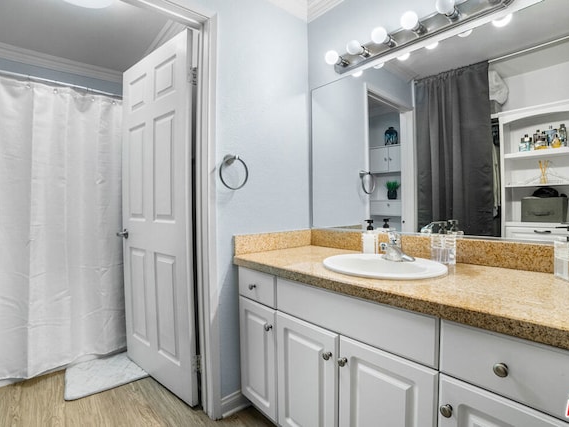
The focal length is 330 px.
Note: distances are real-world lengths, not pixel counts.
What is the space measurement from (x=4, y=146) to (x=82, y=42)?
1.01m

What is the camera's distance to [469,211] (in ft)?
4.61

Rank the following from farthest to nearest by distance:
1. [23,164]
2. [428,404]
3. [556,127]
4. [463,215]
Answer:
1. [23,164]
2. [463,215]
3. [556,127]
4. [428,404]

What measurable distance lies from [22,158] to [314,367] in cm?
211

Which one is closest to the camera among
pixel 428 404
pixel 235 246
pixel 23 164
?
pixel 428 404

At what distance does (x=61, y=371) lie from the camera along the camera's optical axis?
216 centimetres

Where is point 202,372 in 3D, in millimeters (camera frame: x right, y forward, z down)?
(-414, 1685, 807)

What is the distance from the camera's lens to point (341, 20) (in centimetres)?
189

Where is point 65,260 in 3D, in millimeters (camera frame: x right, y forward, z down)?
(-1434, 2206, 308)

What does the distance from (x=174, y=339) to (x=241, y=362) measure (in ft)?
1.37

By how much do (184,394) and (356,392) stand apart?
1076 millimetres

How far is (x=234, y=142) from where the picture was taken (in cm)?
170

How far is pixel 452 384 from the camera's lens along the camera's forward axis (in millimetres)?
850

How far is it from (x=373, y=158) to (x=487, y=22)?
0.75m

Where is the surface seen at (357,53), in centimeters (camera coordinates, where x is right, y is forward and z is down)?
(40, 177, -86)

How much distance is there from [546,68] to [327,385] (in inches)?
56.2

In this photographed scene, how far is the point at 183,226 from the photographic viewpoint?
1.71 m

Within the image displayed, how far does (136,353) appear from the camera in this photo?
2198mm

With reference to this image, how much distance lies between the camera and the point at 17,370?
6.68ft

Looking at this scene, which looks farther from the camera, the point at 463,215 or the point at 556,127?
the point at 463,215

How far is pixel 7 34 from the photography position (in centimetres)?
237

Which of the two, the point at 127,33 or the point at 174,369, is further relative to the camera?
the point at 127,33

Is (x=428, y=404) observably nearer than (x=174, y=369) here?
Yes
